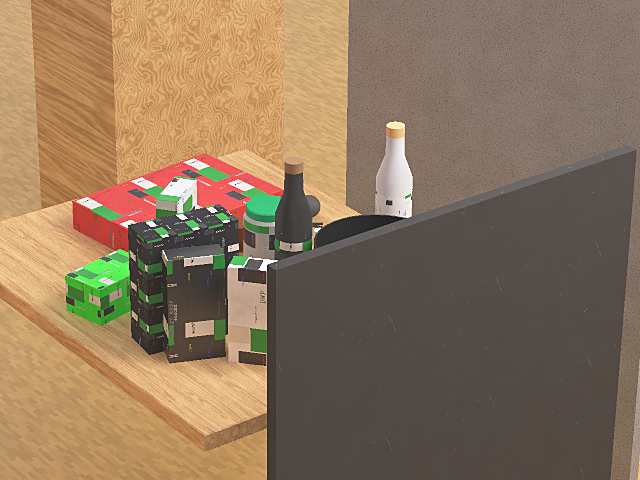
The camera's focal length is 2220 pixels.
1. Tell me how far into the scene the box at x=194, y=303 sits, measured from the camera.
3.34 m
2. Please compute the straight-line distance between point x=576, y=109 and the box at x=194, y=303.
0.78 m
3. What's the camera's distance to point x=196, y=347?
3.38 m
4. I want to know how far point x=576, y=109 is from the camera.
3.70 m
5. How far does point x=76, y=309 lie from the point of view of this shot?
3.51 m
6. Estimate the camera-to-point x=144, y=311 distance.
3.38 m
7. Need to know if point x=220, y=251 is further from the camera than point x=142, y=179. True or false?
false
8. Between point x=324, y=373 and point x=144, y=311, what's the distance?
0.45 m
